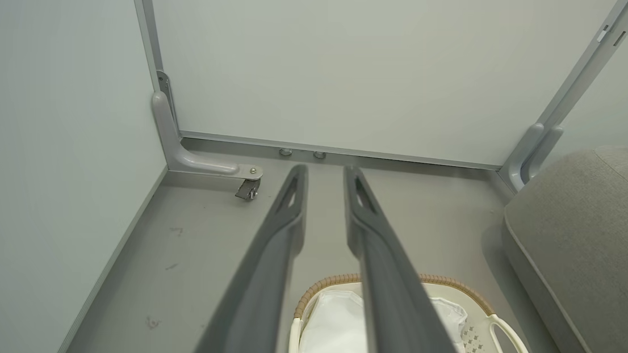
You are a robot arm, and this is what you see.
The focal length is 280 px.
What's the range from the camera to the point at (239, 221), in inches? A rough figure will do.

Estimated at 25 in.

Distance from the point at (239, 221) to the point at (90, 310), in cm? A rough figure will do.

It comes to 30 cm.

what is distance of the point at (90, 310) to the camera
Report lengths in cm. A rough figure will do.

It's roughly 47 cm from the lens.

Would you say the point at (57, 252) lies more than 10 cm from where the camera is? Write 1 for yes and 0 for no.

1

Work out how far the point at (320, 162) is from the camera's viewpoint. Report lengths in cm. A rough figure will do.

The point at (320, 162) sits about 84 cm away.

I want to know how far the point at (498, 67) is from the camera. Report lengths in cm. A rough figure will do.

Its depth is about 61 cm.

